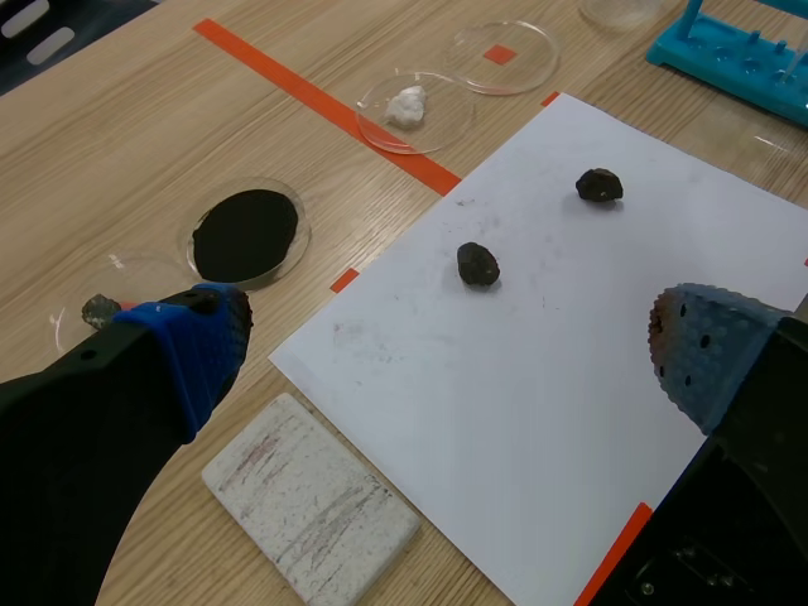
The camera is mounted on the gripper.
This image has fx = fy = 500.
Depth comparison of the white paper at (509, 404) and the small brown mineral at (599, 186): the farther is the small brown mineral.
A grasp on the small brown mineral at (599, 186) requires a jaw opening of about 2.7 centimetres.
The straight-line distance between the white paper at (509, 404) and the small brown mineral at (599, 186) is 15.4 centimetres.
